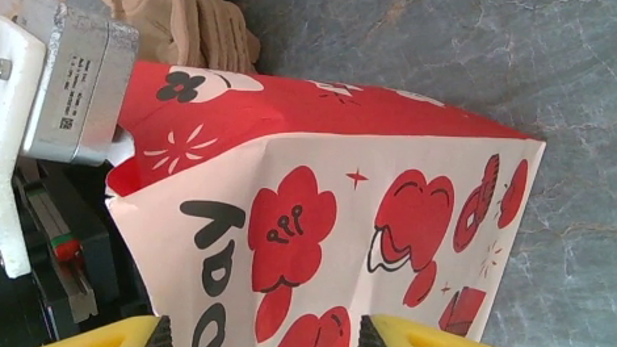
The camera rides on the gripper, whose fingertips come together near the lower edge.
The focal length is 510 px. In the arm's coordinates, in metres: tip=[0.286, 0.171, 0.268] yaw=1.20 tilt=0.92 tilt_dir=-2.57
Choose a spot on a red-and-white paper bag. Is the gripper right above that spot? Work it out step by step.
Red-and-white paper bag: at (285, 208)
Spot straight below the gripper: (615, 221)
Gap right in the picture ≈ -0.036 m
Gap up in the picture ≈ 0.018 m
Picture right, in the arm's axes = (cos(yaw), sin(yaw)) = (cos(1.20), sin(1.20)) = (0.362, 0.932)
Picture up, in the arm's axes = (-sin(yaw), cos(yaw)) = (-0.932, 0.362)
Move = gap right × picture right + gap up × picture up = -0.036 × (0.362, 0.932) + 0.018 × (-0.932, 0.362) = (-0.030, -0.027) m
New position = tip + move = (0.286, 0.171) + (-0.030, -0.027) = (0.256, 0.144) m
Length of the move = √((-0.030)² + (-0.027)²) = 0.040 m
Lined up (within 0.02 m)? 0.040 ≥ 0.02, so no
